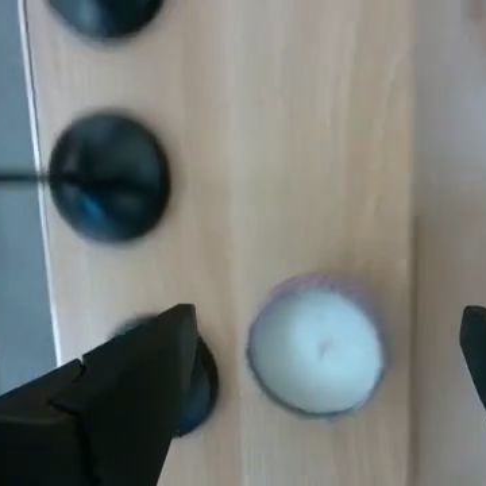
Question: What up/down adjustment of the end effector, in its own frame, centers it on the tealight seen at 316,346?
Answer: Down by 0.050 metres

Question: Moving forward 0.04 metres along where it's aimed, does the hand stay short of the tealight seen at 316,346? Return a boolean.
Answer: True

